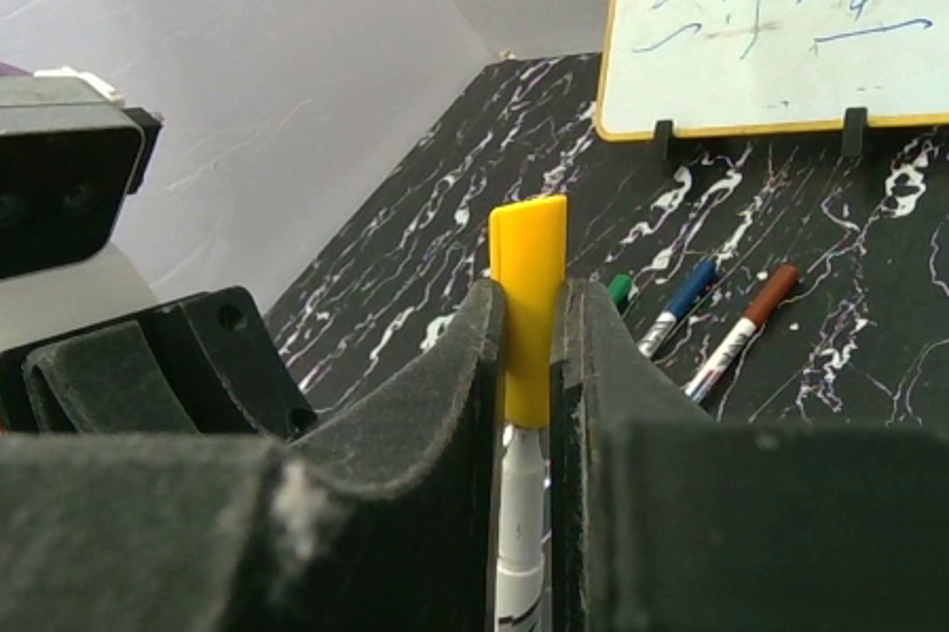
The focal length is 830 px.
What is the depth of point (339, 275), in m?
0.78
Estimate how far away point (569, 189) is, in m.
0.68
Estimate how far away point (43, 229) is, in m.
0.19
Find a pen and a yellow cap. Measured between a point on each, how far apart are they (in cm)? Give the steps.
Pen: at (783, 280), depth ≈ 47.3 cm
Yellow cap: at (529, 227), depth ≈ 14.1 cm
Gap across the image ≈ 12.8 cm
Depth gap = 47.3 − 14.1 = 33.2 cm
Total distance = √(gap across the image² + depth gap²) = √(12.8² + 33.2²) = 35.6 cm
